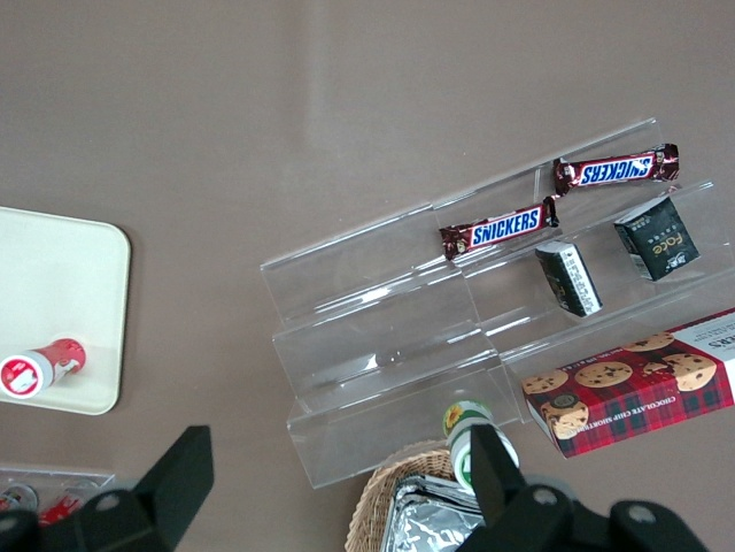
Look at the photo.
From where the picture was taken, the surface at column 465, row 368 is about 48 centimetres away.
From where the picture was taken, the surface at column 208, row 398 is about 61 centimetres away.
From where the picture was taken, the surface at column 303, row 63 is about 56 centimetres away.
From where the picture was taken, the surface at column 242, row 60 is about 56 centimetres away.
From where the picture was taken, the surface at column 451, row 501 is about 53 centimetres away.
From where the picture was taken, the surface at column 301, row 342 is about 54 centimetres away.
